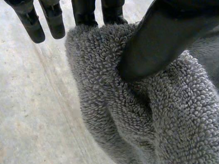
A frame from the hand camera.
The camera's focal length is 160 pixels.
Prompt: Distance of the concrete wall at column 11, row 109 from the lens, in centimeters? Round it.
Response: 57 centimeters.

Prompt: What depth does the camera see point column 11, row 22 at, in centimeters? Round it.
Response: 68 centimeters.

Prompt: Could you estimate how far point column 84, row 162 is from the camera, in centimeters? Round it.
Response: 60 centimeters.

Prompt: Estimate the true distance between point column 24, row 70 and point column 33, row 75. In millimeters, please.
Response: 37 millimeters.

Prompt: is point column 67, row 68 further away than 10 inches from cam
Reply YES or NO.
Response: YES.

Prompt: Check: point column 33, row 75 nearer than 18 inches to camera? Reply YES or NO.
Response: NO.

